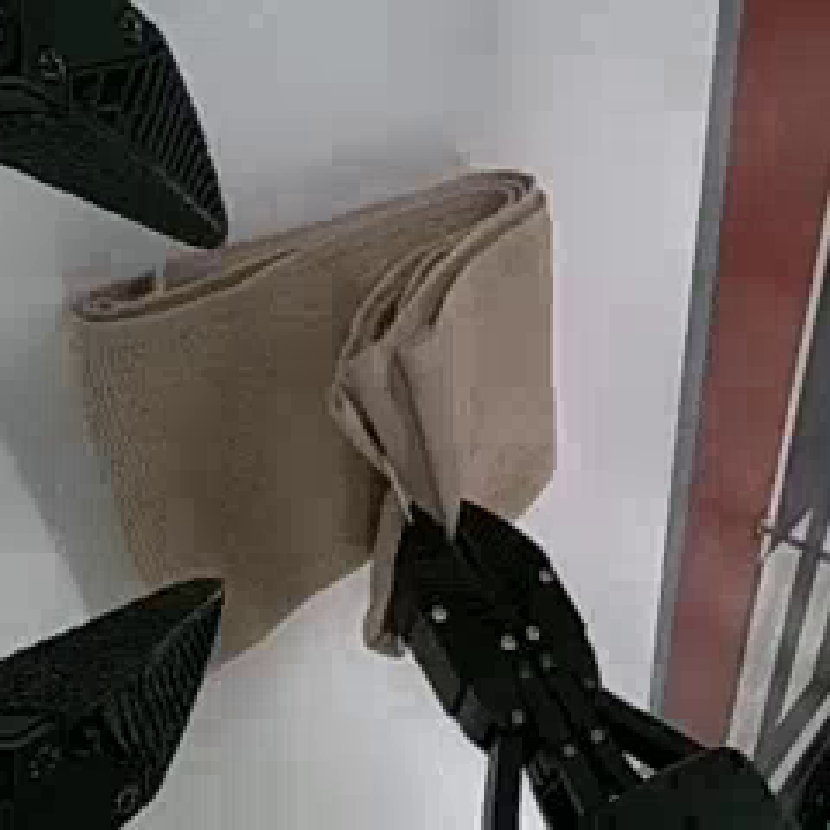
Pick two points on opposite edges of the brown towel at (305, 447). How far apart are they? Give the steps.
Physical span ≈ 21.1 cm
Edge pixels: (118, 504), (551, 373)
Apparent span = √((551 - 118)² + (504 - 373)²) = 452 px
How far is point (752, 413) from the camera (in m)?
2.927
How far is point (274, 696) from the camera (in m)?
0.390
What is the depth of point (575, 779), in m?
0.229
